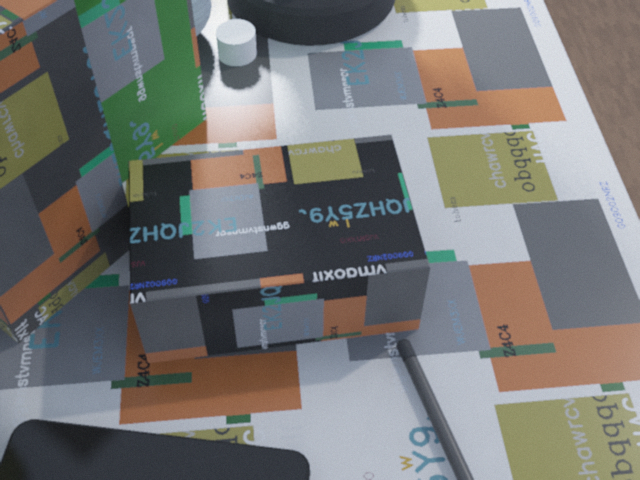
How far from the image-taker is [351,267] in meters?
0.442

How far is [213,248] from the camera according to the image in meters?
0.450

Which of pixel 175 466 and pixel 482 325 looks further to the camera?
pixel 482 325

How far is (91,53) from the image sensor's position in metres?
0.478

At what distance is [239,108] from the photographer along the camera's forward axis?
24.02 inches

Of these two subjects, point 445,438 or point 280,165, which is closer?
point 445,438

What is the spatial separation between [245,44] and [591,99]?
1211mm

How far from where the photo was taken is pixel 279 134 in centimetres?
59.4

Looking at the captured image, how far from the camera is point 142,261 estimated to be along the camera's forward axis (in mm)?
444

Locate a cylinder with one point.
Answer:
(236, 42)

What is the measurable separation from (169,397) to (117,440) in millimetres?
38

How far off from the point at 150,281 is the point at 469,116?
0.936 ft

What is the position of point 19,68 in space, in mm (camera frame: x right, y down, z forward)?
(-138, -79, 381)

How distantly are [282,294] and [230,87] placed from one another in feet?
0.776

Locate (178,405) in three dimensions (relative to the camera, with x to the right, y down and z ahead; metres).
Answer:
(-0.079, 0.092, 0.461)

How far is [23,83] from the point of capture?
1.271ft

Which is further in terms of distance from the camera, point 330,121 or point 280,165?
point 330,121

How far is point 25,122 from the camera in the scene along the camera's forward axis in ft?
1.315
